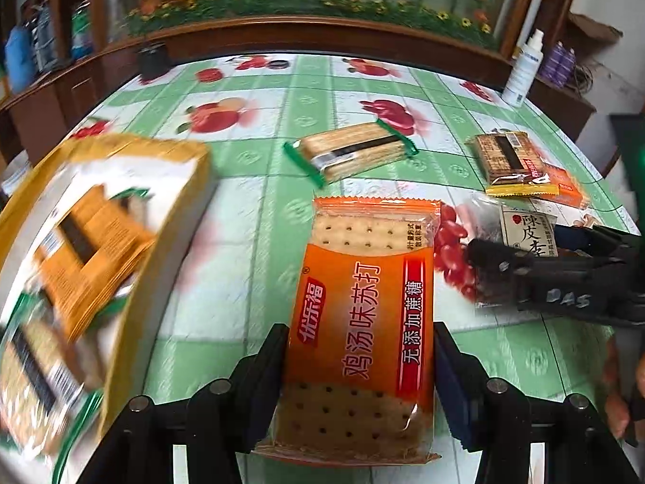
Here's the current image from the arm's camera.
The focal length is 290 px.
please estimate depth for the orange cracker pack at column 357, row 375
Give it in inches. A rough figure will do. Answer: 4
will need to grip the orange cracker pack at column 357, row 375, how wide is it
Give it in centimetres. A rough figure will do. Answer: 5
